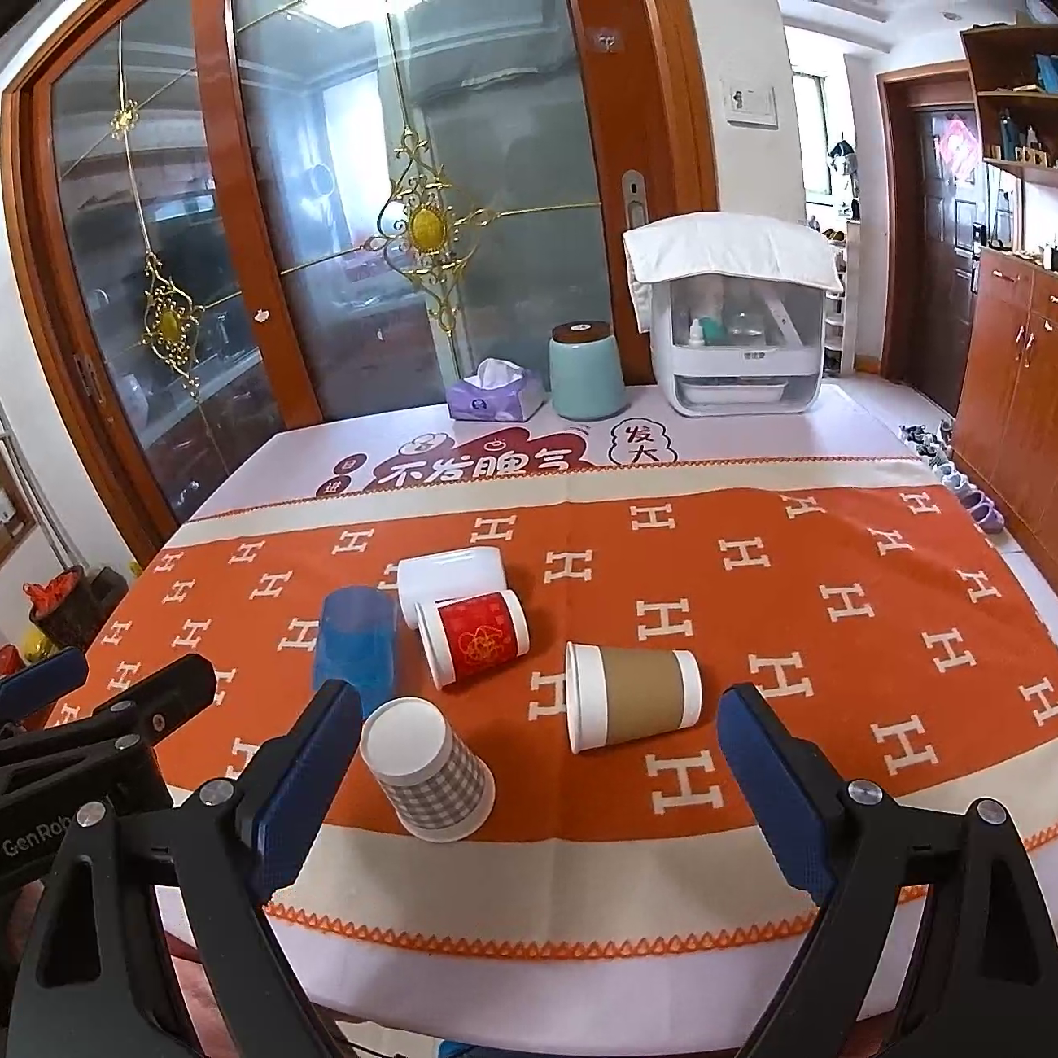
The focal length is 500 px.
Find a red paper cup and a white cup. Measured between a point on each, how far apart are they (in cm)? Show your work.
Red paper cup: at (478, 633), depth ≈ 37.2 cm
White cup: at (469, 570), depth ≈ 42.9 cm
Gap in the image plane ≈ 4.8 cm
Depth gap = 42.9 − 37.2 = 5.7 cm
Straight-line distance = √(gap in the image plane² + depth gap²) = √(4.8² + 5.7²) = 7.5 cm
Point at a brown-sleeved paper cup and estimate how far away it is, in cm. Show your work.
Location: (623, 696)
Edges: (633, 649), (633, 740)
Apparent size = 740 − 649 = 91 px
Real size ≈ 6.0 cm
Distance = focal length × real size ÷ apparent size = 500 × 6.0 ÷ 91 = 33.0 cm
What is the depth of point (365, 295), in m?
0.802
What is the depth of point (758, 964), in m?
0.199
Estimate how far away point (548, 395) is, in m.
0.854
